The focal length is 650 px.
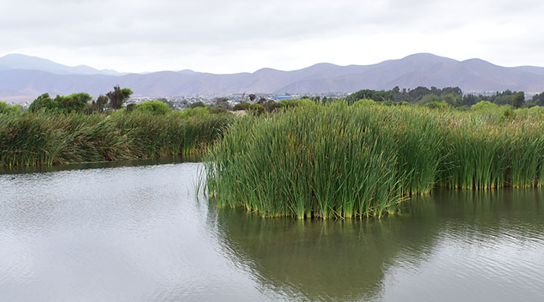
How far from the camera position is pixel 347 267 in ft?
19.4

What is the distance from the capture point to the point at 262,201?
8627 mm

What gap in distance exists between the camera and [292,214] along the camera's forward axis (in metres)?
8.51

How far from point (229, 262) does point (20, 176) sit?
31.0 feet

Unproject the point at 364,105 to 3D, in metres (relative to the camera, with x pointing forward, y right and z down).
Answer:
(11.80, 1.68, -0.83)

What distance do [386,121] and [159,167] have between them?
800 centimetres

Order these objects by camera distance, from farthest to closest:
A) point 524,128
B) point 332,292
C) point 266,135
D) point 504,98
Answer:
point 504,98
point 524,128
point 266,135
point 332,292

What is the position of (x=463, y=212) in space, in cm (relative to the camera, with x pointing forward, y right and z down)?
(865, 260, 83)

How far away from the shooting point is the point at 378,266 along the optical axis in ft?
19.4

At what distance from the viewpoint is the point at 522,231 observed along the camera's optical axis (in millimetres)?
7218

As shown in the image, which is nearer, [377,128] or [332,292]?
[332,292]

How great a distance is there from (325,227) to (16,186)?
7067 mm

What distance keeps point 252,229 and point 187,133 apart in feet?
44.4

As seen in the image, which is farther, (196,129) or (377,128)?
(196,129)

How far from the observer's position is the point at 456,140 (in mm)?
10749

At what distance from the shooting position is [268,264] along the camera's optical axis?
611cm

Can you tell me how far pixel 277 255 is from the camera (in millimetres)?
6482

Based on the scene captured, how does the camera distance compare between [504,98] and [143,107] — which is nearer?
[143,107]

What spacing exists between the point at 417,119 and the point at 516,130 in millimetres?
2116

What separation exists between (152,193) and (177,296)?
21.0 feet

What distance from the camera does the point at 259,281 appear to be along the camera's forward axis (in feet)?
18.1

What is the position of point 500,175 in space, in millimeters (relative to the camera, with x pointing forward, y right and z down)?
(10800, 3895, 406)

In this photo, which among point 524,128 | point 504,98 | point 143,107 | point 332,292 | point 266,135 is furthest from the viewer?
point 504,98
